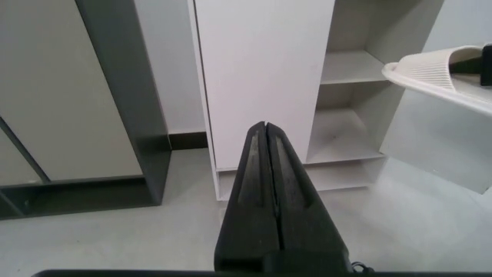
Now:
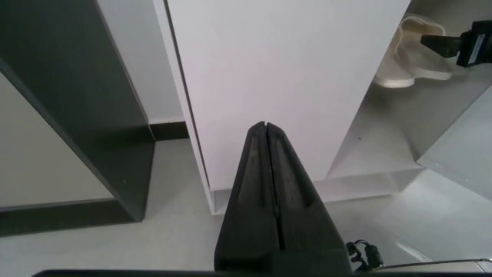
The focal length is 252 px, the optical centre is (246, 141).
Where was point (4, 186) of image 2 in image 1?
[69, 158]
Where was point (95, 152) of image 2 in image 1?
[136, 133]
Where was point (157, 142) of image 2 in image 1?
[173, 151]
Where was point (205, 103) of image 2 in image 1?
[215, 88]
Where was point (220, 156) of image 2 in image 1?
[224, 135]
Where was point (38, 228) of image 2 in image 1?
[76, 209]
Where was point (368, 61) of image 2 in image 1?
[316, 59]
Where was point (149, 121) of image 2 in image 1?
[168, 132]
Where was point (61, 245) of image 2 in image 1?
[93, 223]
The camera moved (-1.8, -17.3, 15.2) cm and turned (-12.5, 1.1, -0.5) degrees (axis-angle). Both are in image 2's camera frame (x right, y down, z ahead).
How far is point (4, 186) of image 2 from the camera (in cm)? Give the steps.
In image 1: (69, 158)
Lens distortion: small
Without the rotation = (69, 158) rotated by (12.5, -1.1, 0.5) degrees = (60, 101)
Disparity in y = 101 - 186 = -85 px
Pixels from centre = 101 - 141 = -40 px
Depth = (focal length × move down - pixels from centre × move ahead) / disparity = (252 × (-17.3) - (-40) × 15.2) / (-85) = (-4359.6 - (-608)) / (-85) = -3751.6 / (-85) = 44.1 cm
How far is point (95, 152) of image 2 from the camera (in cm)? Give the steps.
In image 1: (136, 133)
Lens distortion: small
Without the rotation = (136, 133) rotated by (12.5, -1.1, 0.5) degrees = (127, 75)
Disparity in y = 75 - 152 = -77 px
Pixels from centre = 75 - 141 = -66 px
Depth = (focal length × move down - pixels from centre × move ahead) / disparity = (252 × (-17.3) - (-66) × 15.2) / (-77) = (-4359.6 - (-1003.2)) / (-77) = -3356.4 / (-77) = 43.6 cm
